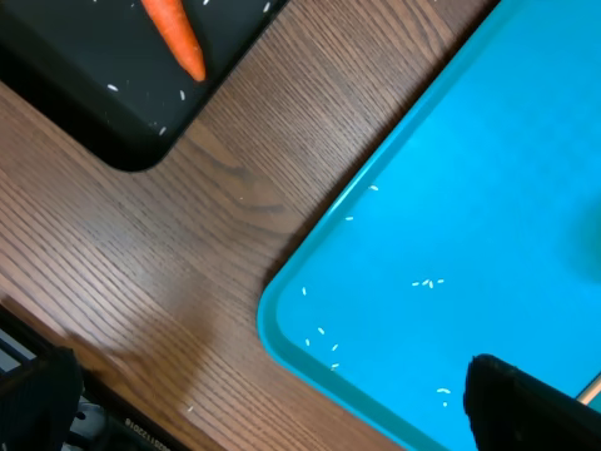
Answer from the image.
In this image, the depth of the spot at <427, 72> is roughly 28.0 centimetres.
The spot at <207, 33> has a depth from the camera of 25.6 centimetres.
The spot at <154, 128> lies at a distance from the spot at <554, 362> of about 36.2 centimetres.
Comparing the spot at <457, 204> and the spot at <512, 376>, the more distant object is the spot at <457, 204>.
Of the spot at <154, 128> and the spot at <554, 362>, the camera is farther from the spot at <554, 362>.
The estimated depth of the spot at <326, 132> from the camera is 28.3 centimetres.
